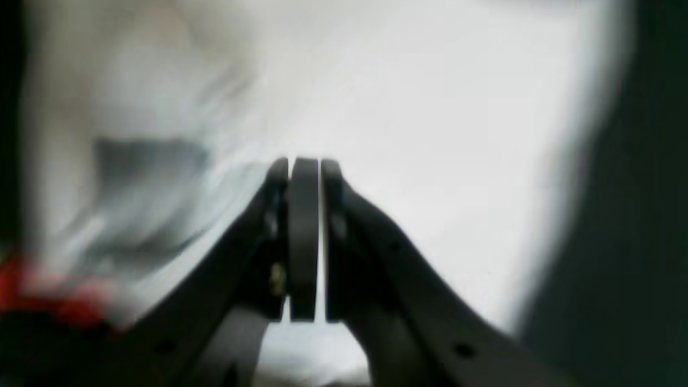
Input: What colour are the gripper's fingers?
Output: The gripper's fingers are black.
Input: At what distance from the camera does the spot at pixel 423,102 appear?
Output: about 7.6 inches
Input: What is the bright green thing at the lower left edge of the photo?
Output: It's red, not green, and too blurry to identify.
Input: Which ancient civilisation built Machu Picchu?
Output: The Inca
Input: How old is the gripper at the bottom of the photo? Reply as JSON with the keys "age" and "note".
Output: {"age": null, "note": "The gripper's age can't be told from the photo."}
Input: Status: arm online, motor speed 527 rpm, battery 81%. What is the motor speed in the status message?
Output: The motor speed is 527 rpm.
